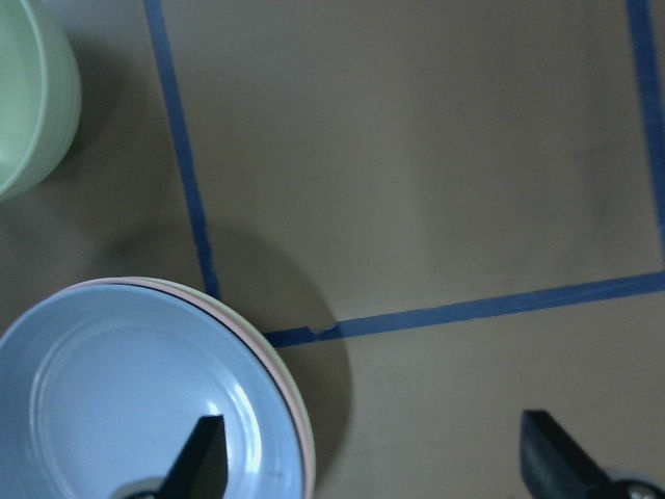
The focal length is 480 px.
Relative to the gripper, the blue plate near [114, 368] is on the left.
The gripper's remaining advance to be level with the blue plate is 135 mm.
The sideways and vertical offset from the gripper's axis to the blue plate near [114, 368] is 148 mm left and 27 mm down.
